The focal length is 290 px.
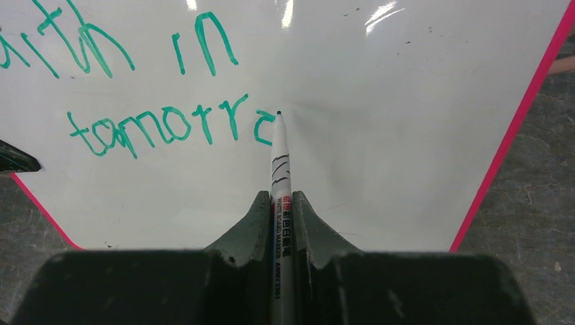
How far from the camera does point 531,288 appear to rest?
326 mm

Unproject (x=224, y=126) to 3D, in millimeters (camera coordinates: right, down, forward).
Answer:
(-45, -28, 215)

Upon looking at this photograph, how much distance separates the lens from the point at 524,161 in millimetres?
342

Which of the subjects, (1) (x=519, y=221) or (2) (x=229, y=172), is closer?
(2) (x=229, y=172)

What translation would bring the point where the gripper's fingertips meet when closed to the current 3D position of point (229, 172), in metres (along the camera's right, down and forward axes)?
(-0.046, -0.009, 0.094)

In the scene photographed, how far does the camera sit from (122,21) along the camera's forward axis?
17.7cm

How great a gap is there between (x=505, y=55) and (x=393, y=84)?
0.06 meters

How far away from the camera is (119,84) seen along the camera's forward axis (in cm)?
20.3

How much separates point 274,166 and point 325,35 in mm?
82

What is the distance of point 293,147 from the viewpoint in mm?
220

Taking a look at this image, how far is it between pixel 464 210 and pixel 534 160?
181mm

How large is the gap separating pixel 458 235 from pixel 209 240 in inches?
9.45

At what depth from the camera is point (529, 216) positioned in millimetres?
335

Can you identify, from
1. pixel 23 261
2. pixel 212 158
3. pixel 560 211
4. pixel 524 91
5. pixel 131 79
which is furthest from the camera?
pixel 23 261

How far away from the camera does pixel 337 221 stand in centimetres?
26.9

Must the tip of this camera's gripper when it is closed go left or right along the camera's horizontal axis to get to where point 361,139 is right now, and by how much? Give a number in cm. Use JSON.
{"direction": "right", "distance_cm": 5.5}

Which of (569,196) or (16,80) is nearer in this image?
(16,80)

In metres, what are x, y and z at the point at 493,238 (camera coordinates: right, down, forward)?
(0.239, 0.087, 0.335)

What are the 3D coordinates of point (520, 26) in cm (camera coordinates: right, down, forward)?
(12.3, -7.2, 15.3)

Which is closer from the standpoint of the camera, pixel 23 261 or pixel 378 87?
pixel 378 87

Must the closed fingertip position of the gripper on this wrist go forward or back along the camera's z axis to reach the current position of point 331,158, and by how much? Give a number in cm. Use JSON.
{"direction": "forward", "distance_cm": 7.4}

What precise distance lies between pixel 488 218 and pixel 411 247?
0.416ft

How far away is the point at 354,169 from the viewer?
228 millimetres

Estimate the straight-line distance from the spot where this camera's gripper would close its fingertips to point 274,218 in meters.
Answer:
0.03

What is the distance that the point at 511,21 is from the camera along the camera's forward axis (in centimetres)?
15.2

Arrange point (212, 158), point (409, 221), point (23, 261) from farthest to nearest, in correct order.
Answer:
point (23, 261), point (409, 221), point (212, 158)

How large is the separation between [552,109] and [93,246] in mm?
566
